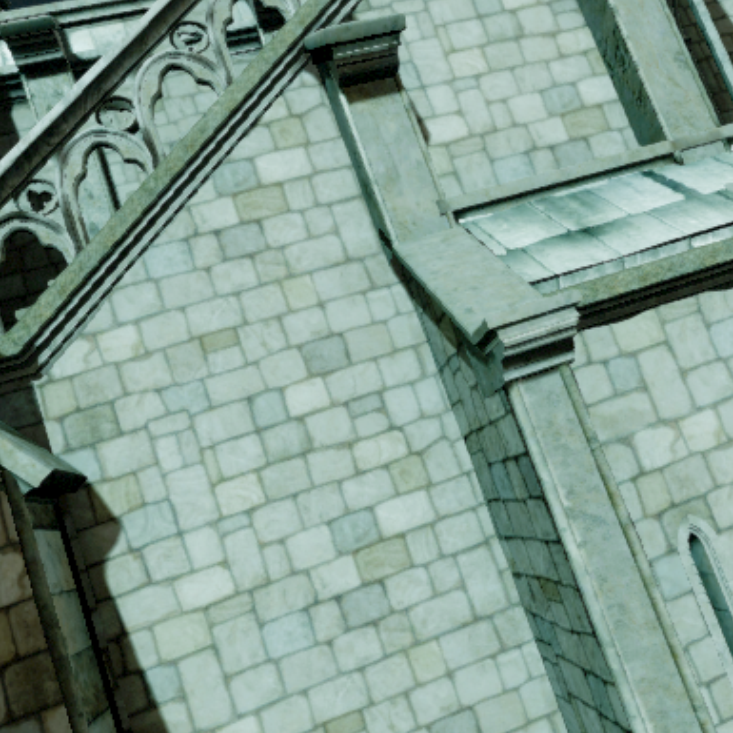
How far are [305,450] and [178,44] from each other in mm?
4279

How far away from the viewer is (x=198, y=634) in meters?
5.14

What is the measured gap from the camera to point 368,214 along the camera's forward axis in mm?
6326

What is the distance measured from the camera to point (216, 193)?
6231mm

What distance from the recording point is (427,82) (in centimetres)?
679

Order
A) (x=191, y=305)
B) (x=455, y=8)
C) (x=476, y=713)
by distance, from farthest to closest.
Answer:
(x=455, y=8)
(x=191, y=305)
(x=476, y=713)

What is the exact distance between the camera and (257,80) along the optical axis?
6358 millimetres

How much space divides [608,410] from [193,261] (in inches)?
159

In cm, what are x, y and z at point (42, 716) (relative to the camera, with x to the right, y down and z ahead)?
(-233, 254, 427)

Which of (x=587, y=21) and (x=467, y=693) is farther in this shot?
(x=587, y=21)

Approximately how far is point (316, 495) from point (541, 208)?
11.4 feet

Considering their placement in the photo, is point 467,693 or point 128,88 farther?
point 128,88

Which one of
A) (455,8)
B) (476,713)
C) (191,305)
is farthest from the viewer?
(455,8)

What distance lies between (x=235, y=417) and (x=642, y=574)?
366cm

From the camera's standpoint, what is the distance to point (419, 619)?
17.5ft

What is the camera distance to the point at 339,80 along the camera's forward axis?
6.07 metres

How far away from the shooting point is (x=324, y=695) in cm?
509

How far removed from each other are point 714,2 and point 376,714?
1241 cm

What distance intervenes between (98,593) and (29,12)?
8.03m

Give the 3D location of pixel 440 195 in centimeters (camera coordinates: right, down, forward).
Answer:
(72, -160, 595)

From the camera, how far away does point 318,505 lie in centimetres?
552

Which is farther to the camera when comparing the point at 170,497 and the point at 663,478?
the point at 170,497

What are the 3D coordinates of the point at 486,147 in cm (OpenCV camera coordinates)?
(128, -228, 666)
